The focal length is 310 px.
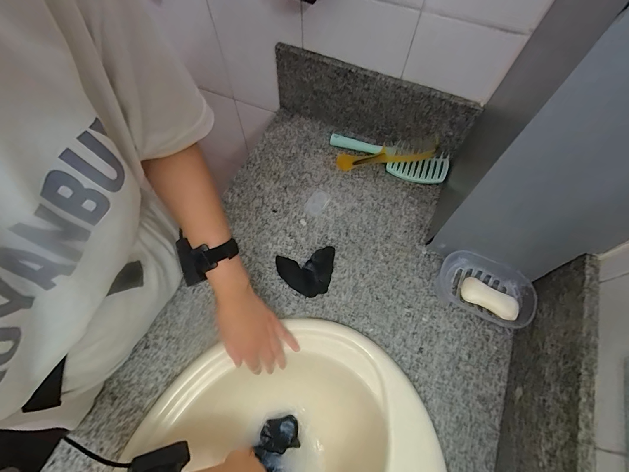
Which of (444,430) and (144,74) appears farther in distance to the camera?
(444,430)

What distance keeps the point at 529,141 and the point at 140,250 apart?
0.502 m

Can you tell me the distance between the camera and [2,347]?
8.16 inches

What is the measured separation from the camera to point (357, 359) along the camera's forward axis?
49.2 cm

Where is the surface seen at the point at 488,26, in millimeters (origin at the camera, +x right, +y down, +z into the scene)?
(260, -313, 456)

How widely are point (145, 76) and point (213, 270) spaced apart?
0.241 m

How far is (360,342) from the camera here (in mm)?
502

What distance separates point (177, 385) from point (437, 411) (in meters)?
0.402

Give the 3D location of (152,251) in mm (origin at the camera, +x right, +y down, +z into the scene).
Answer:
(-221, 21, 417)

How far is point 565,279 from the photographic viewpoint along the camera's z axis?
17.83 inches

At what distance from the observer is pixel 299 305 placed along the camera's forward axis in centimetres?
53.4

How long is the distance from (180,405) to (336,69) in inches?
24.91

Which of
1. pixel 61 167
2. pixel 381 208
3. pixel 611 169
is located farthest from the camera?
pixel 381 208

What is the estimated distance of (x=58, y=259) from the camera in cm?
23.1

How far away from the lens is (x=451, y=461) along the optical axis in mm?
444

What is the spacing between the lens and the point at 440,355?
0.507 meters

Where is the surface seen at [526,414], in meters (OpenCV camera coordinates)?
(0.292, 0.246, 0.421)

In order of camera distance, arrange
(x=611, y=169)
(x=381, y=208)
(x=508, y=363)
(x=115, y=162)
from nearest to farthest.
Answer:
1. (x=115, y=162)
2. (x=611, y=169)
3. (x=508, y=363)
4. (x=381, y=208)

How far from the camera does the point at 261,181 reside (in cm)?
63.6

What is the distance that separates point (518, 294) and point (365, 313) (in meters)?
0.261

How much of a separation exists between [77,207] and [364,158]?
0.530m

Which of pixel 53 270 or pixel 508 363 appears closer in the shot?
pixel 53 270
